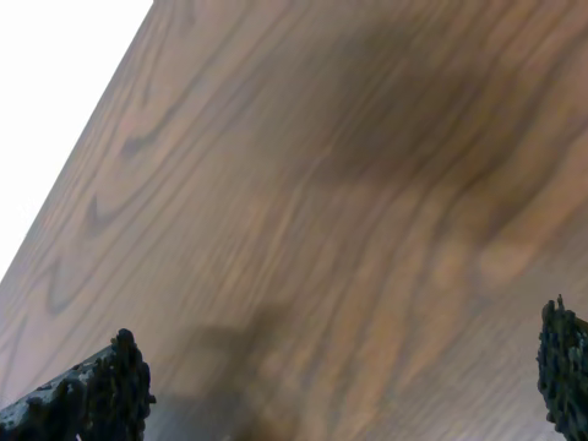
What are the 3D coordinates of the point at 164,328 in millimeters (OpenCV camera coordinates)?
(-93, 79, 299)

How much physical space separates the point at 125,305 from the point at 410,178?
0.808 ft

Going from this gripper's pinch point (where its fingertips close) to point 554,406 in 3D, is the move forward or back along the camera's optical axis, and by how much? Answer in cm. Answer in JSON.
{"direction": "back", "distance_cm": 1.8}

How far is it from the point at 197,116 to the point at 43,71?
0.132m

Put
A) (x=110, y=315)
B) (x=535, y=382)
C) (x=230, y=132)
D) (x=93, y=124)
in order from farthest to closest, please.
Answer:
(x=93, y=124) → (x=110, y=315) → (x=230, y=132) → (x=535, y=382)

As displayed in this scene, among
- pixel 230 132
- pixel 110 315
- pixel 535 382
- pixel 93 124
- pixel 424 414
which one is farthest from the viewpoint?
pixel 93 124

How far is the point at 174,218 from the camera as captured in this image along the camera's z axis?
0.306 meters

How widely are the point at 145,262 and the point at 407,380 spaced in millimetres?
217

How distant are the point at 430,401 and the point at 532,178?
0.117 m

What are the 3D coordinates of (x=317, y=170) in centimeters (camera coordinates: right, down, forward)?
(1.5, -3.0, 23.9)

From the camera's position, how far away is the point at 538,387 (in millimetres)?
80

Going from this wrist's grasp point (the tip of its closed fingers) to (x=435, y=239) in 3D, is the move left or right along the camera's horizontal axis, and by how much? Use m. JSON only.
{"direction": "right", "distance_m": 0.064}

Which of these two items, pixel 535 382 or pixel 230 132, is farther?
pixel 230 132

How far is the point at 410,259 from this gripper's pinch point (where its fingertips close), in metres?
0.120

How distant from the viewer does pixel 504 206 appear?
0.179 meters

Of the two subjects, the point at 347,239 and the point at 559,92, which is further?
the point at 347,239

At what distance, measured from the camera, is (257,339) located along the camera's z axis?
25.1 cm

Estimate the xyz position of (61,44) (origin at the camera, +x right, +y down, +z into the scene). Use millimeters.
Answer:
(-178, -135, 319)

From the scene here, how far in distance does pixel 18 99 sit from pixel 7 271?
0.201 meters

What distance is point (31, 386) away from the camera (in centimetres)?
39.1

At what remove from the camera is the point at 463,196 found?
190 millimetres

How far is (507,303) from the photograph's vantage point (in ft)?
0.573

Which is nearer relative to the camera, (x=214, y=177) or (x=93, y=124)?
(x=214, y=177)

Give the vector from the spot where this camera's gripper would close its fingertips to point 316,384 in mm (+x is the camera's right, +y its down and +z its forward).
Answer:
(5, 58, 131)

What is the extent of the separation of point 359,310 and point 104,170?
0.870 feet

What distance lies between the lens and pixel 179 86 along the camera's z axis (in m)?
0.319

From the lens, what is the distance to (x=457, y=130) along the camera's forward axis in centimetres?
19.5
